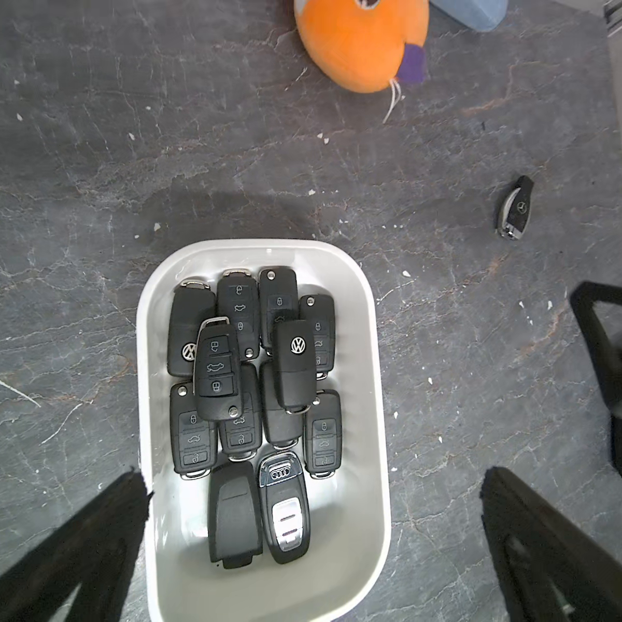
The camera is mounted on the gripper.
the fob @ (x=282, y=478) width, estimated: 3.8 cm
lens-to-car key @ (x=237, y=288) distance: 27.8 cm
direct distance the fob @ (x=282, y=478)–the car key @ (x=237, y=288): 14.8 cm
